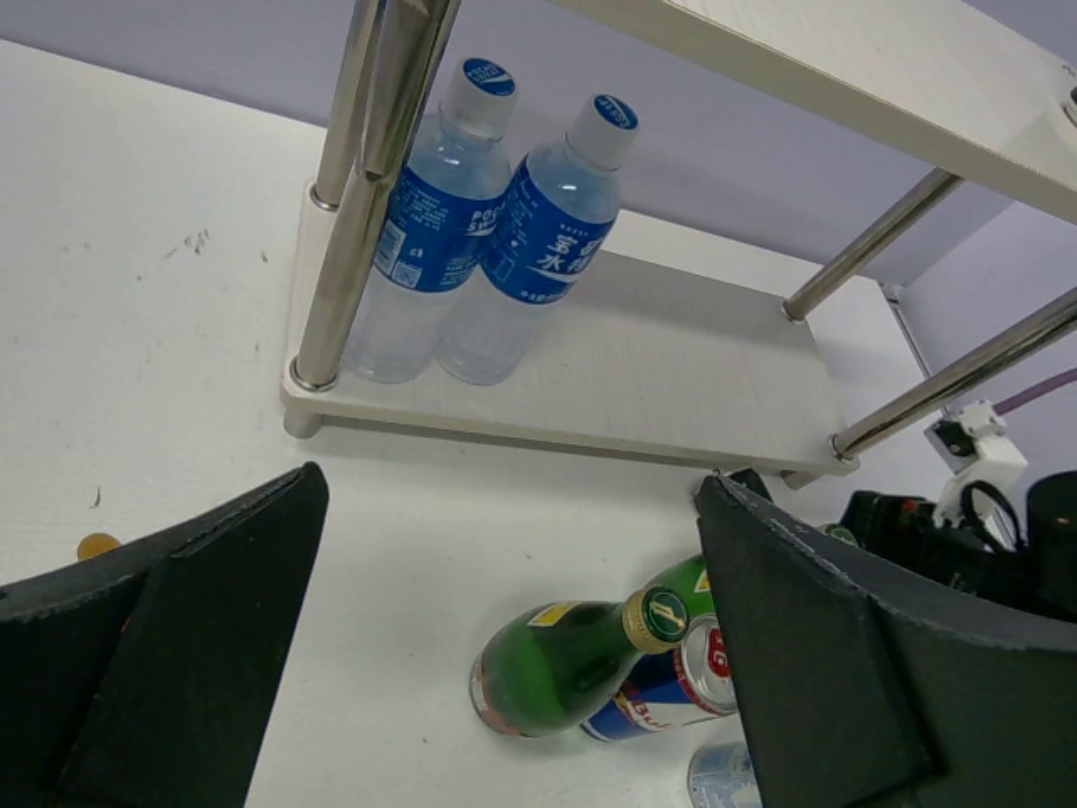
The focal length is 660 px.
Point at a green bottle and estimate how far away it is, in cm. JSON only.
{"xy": [562, 657], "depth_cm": 33.3}
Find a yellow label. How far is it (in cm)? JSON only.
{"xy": [547, 618], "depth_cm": 35.4}
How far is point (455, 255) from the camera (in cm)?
34.4
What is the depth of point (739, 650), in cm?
11.9
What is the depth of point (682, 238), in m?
0.78
